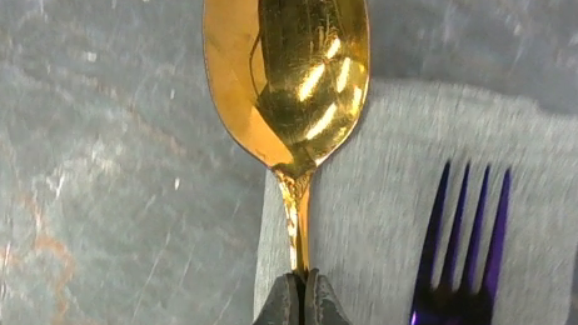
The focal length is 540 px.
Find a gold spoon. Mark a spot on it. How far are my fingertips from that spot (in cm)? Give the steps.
Where the fingertips would meet: pixel (304, 286), depth ≈ 15.0 cm
Gold spoon: pixel (284, 18), depth ≈ 13.2 cm
Forward = object depth - fingertip depth = 13.2 - 15.0 = -1.8 cm
Right of the fingertips ≈ -0.5 cm
Down from the fingertips ≈ -6.7 cm
Distance = sqrt(forward^2 + right^2 + down^2) = sqrt((-1.8)^2 + (-0.5)^2 + (-6.7)^2) = 7.0 cm
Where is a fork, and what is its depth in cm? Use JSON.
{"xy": [451, 320], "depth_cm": 16.5}
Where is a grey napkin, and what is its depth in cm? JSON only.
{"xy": [432, 123], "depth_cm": 16.3}
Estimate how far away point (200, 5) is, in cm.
17.7
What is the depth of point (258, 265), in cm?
17.3
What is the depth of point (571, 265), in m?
0.173
